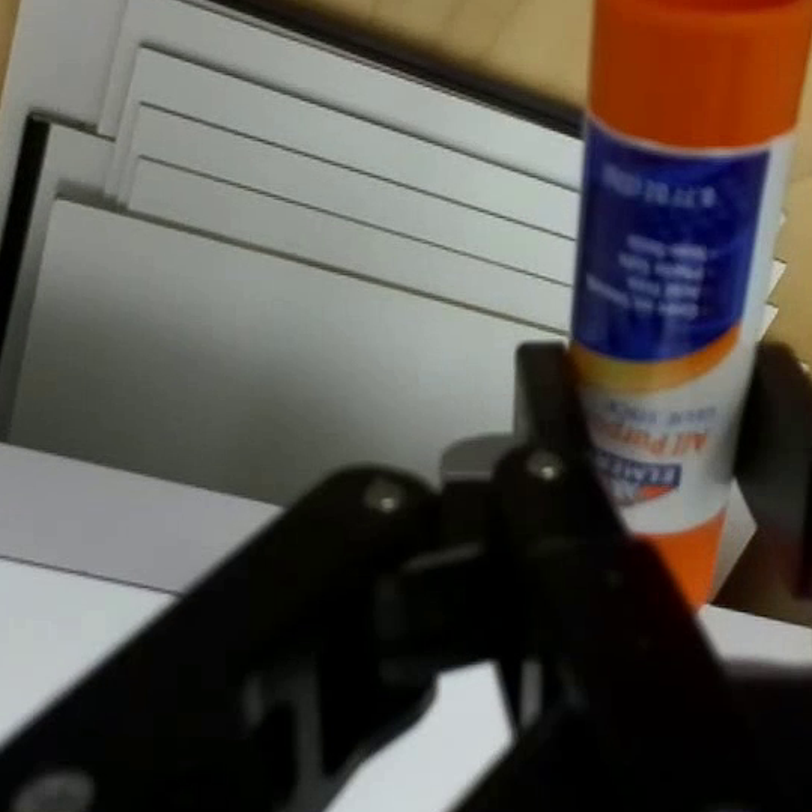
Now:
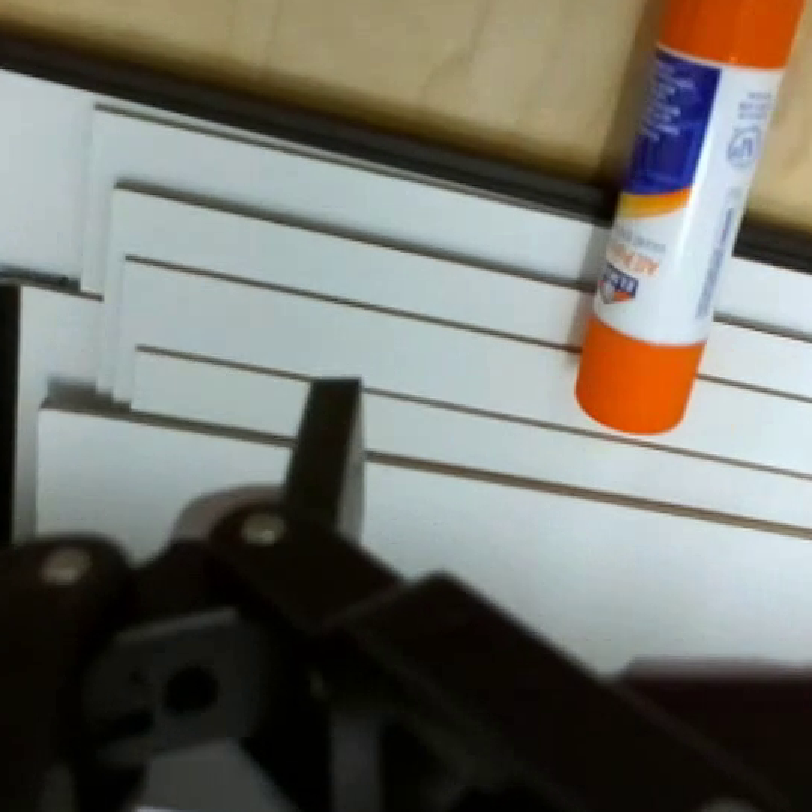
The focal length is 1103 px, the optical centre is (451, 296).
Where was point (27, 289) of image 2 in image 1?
[55, 127]
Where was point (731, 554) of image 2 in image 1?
hidden
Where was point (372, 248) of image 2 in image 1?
[328, 112]
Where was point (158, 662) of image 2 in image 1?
on the gripper
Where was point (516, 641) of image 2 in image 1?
on the gripper
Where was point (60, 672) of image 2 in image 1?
on the gripper
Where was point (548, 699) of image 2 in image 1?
on the gripper
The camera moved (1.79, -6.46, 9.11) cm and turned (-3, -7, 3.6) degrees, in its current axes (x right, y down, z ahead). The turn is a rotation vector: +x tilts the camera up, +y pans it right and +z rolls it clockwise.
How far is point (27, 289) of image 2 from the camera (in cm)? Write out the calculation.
In image 1: (55, 127)
Lens distortion: small
Without the rotation = (55, 127) rotated by (3, 7, -3.6) degrees = (187, 95)
Parallax in y = 95 - 289 = -194 px
Pixels from centre = 95 - 296 = -201 px
Depth = (focal length · move down - pixels from centre · move ahead) / parallax = (1103 · (-6.46) - (-201) · 9.11) / (-194) = (-7125.38 - (-1831.11)) / (-194) = -5294.27 / (-194) = 27.3 cm
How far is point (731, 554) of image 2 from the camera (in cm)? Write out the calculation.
In image 1: hidden, so can't triangulate
Depth by eye ≈ 30.6 cm
